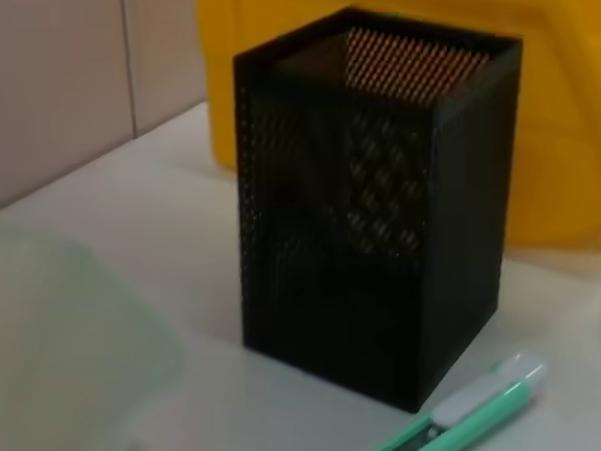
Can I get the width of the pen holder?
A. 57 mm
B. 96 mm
B
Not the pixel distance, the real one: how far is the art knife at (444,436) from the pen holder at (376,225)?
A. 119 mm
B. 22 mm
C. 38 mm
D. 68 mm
D
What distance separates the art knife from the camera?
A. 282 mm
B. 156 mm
A
